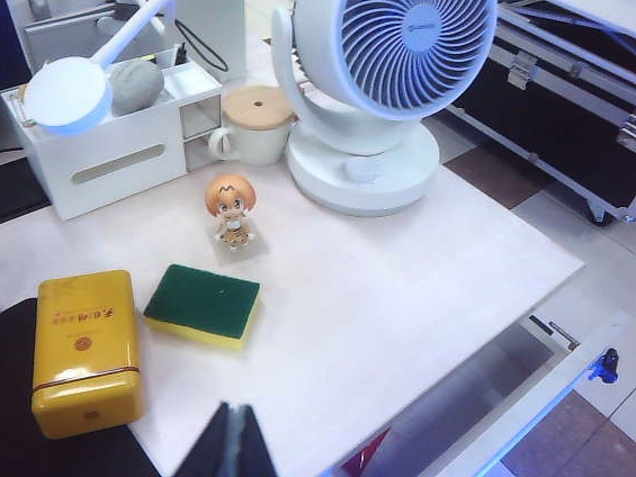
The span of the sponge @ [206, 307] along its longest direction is eleven centimetres.
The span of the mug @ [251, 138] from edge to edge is nine centimetres.
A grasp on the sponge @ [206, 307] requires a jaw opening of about seven centimetres.
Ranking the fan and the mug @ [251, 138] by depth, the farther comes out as the mug.
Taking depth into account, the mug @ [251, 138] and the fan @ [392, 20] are twenty-five centimetres apart.
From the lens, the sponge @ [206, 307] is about fifty-two centimetres away.
